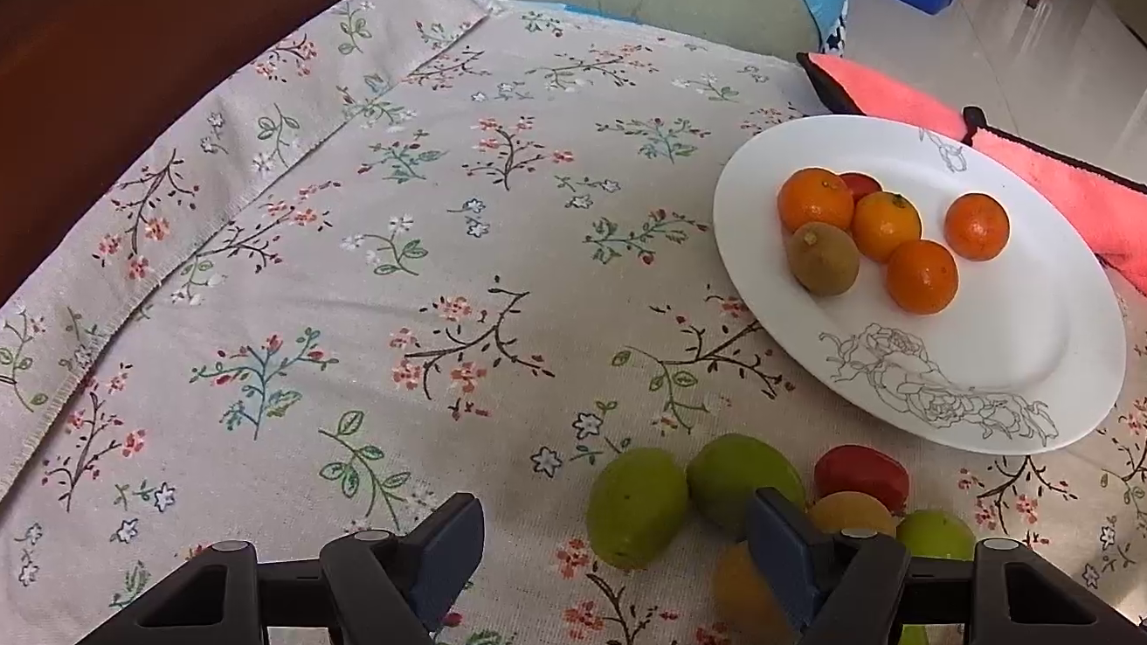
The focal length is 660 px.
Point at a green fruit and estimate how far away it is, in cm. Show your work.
Position in the image: (732, 468)
Edge pixels: (695, 504), (787, 459)
Size in the image = √((787 - 695)² + (504 - 459)²) = 102 px
Physical size ≈ 2.9 cm
Distance from the camera = focal length × physical size / size in the image = 660 × 2.9 / 102 = 18.8 cm
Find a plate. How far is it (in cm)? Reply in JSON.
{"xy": [1019, 369], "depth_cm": 23.4}
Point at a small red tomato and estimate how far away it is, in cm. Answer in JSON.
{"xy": [848, 468], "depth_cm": 18.6}
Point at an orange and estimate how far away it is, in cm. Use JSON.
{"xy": [922, 274], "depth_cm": 23.2}
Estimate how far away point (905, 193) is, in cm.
29.8
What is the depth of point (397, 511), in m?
0.181
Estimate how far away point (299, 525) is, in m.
0.173
